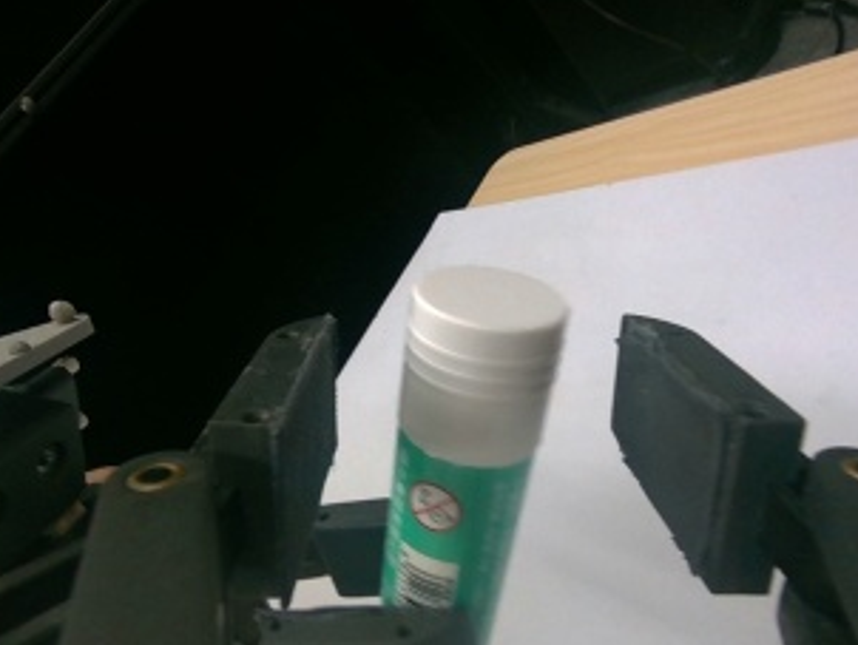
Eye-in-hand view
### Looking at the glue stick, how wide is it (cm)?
2.3 centimeters

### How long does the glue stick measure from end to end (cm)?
6.3 centimeters

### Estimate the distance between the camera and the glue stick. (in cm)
9.6 centimeters

